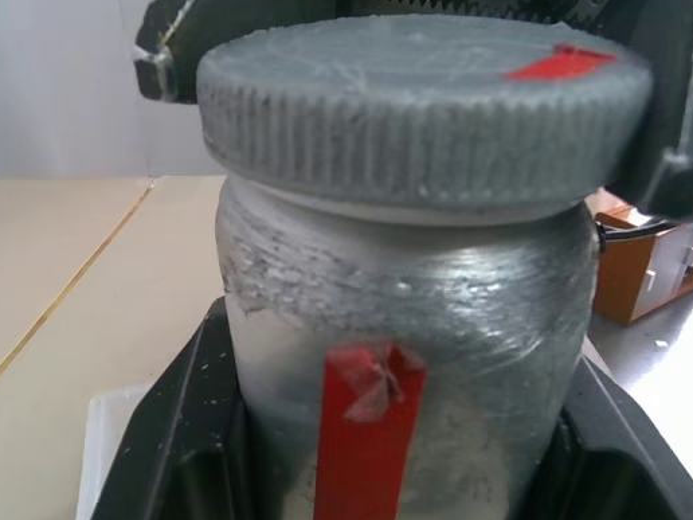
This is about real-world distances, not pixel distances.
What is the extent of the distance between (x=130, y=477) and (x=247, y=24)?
0.054 metres

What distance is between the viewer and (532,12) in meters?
0.094

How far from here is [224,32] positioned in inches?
2.37

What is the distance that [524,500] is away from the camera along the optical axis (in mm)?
68

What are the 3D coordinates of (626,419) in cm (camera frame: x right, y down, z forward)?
(3.4, 1.9, 6.5)

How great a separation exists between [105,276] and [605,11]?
40.1 cm

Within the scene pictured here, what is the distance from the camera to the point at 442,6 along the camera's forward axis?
9.5 centimetres

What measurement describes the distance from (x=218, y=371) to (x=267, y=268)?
0.064 feet

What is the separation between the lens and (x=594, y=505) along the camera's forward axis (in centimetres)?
6.2

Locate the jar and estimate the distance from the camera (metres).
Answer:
(410,333), 0.053 metres

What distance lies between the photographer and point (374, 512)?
61 mm

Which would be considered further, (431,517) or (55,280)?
(55,280)

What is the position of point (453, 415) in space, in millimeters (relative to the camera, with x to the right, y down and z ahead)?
(11, 16, 56)

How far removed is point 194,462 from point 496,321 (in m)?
0.036

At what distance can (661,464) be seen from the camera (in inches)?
2.36

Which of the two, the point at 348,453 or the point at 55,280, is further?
the point at 55,280

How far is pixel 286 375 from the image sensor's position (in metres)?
0.057
